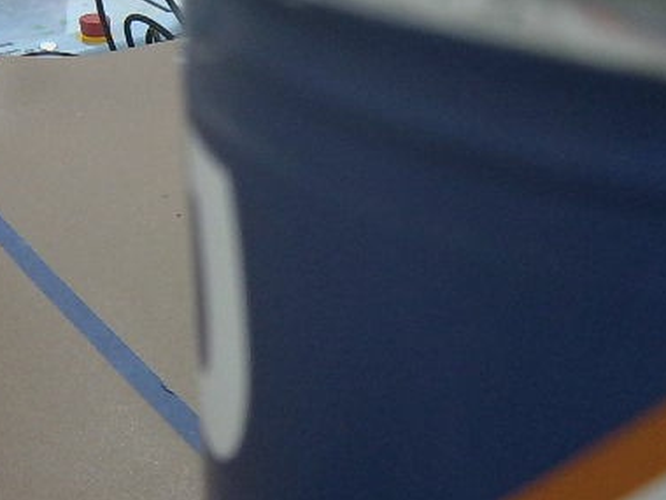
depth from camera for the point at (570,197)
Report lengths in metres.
About 0.154 metres
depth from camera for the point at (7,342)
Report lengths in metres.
About 0.324 metres
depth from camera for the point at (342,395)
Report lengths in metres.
About 0.157 metres
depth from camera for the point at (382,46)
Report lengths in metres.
About 0.183 metres
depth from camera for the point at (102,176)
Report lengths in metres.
About 0.434 metres
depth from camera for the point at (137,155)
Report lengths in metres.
About 0.456 metres
